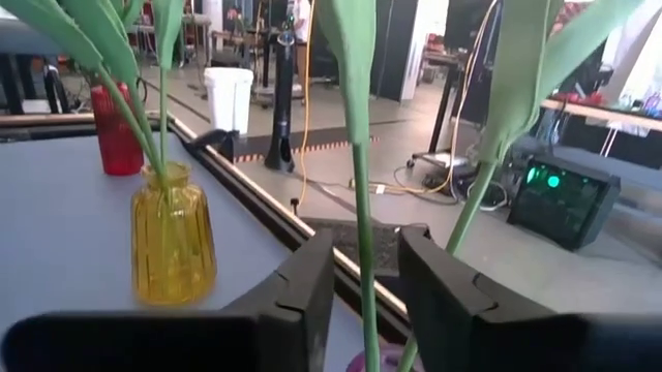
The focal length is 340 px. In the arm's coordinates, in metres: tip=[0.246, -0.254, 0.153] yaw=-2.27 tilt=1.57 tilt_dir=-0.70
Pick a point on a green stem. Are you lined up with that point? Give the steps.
Green stem: pixel (362, 186)
Spot straight below the gripper: (367, 245)
Error right in the picture: about -0.005 m
Error up in the picture: about 0.004 m
Picture right, in the arm's axes = (cos(yaw), sin(yaw)) = (cos(-2.27), sin(-2.27)) = (-0.644, -0.765)
Picture up, in the arm's axes = (-sin(yaw), cos(yaw)) = (0.765, -0.644)
Move = error right * picture right + error up * picture up = -0.005 * (-0.644, -0.765) + 0.004 * (0.765, -0.644) = (0.006, 0.001) m
Goal = tip + move = (0.246, -0.254) + (0.006, 0.001) = (0.252, -0.253) m
Length of the move = sqrt(0.006^2 + 0.001^2) = 0.006 m
Lined up (within 0.02 m)? 0.006 < 0.02, so yes
